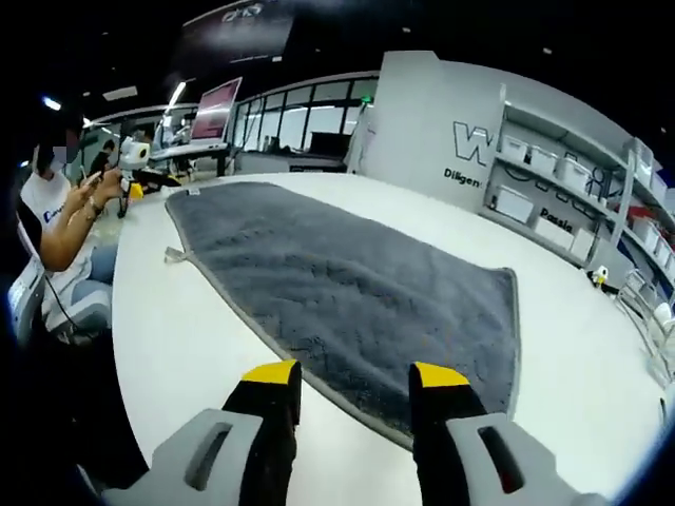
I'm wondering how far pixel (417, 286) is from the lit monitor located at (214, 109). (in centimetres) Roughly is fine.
about 88 cm

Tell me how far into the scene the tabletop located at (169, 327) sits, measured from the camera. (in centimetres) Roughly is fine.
about 13 cm

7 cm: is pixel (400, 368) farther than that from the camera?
yes

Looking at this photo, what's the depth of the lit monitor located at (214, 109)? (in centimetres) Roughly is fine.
about 55 cm

